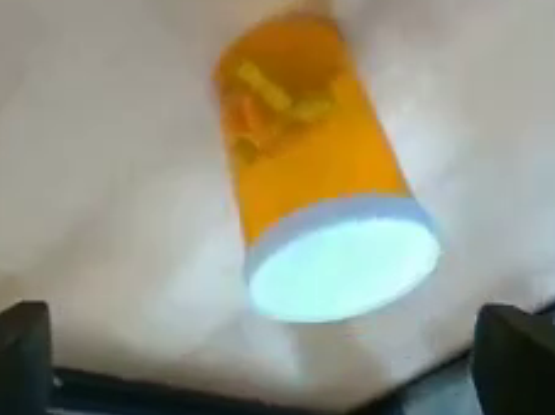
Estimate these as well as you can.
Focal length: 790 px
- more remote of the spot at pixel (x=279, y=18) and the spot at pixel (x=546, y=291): the spot at pixel (x=546, y=291)
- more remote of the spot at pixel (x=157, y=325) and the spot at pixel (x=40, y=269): the spot at pixel (x=157, y=325)
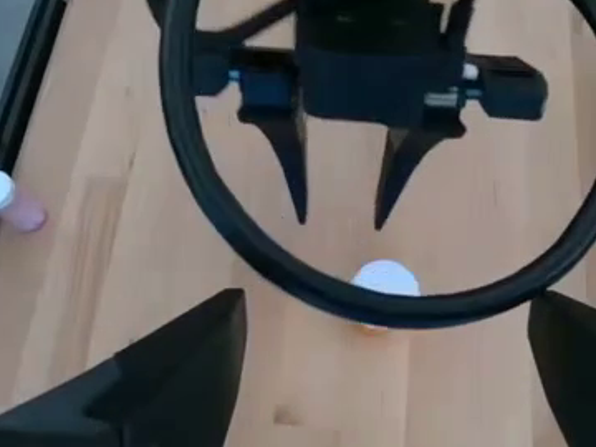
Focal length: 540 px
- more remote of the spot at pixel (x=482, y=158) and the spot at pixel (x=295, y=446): the spot at pixel (x=482, y=158)
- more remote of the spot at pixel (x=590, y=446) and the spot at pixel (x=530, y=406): the spot at pixel (x=530, y=406)
